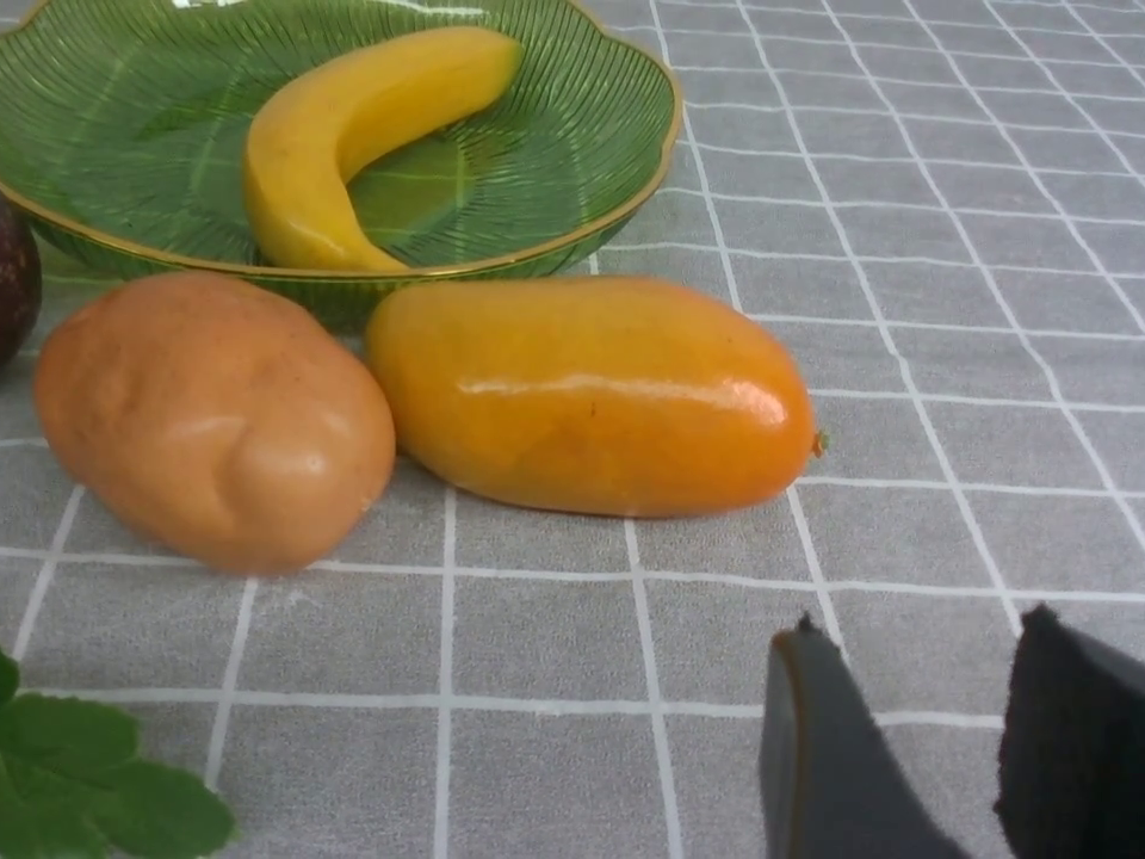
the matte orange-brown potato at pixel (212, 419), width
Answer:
Just about 85 millimeters.
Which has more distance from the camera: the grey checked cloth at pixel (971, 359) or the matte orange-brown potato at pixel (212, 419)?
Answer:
The grey checked cloth sits farther back.
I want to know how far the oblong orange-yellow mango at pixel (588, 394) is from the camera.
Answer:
The depth is 263 millimeters.
